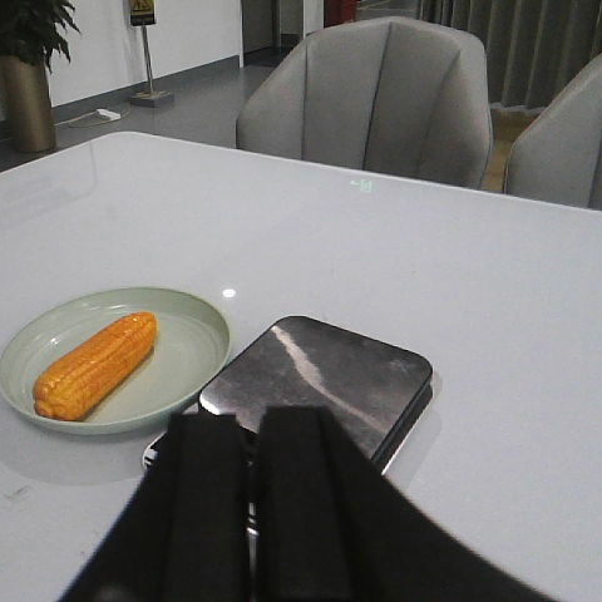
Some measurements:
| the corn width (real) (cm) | 4.4 |
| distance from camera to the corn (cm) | 47.4 |
